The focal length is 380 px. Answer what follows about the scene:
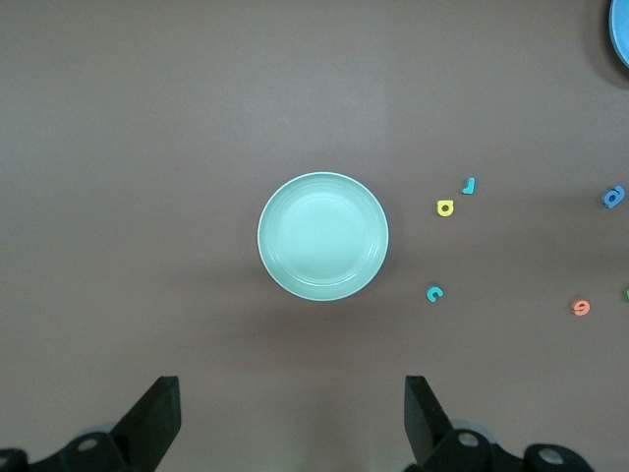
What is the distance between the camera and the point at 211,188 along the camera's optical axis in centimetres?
58.6

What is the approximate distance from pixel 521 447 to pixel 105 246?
0.785 m

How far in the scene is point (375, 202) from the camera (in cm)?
56.7

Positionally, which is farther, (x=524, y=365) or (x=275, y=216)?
(x=524, y=365)

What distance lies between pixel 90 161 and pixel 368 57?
0.446 m

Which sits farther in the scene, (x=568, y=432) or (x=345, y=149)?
(x=568, y=432)

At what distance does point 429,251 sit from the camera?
606 millimetres

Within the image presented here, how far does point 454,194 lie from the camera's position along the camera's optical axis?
592mm

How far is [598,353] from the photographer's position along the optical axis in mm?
638

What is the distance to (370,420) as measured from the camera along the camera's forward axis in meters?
0.654

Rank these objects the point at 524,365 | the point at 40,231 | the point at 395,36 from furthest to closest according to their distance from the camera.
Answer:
the point at 524,365, the point at 40,231, the point at 395,36

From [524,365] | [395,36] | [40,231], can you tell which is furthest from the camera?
[524,365]

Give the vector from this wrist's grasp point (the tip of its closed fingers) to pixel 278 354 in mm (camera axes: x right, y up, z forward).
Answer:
(-54, -127, 468)

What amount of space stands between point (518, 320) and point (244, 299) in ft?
1.485

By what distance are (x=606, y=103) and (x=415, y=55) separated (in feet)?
0.988

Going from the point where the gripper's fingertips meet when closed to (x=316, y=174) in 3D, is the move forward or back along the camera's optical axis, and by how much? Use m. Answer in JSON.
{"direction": "forward", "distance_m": 0.397}

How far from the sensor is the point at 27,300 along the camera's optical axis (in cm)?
61.3

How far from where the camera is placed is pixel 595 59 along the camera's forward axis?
0.560m

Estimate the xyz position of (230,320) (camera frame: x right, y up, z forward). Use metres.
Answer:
(-0.142, -0.130, 0.621)

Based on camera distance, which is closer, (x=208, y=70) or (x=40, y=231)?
(x=208, y=70)

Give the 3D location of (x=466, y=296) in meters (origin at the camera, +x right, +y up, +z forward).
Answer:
(0.243, -0.092, 0.619)

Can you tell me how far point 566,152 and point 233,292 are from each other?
565mm

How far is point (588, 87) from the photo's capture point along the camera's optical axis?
567 mm

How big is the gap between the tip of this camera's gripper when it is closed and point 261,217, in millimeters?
420

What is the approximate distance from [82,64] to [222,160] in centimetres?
24.4

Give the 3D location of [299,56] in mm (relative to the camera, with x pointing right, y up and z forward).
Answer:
(-27, 269, 555)

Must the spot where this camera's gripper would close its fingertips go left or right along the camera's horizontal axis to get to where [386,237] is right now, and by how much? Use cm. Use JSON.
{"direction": "right", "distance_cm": 11.4}
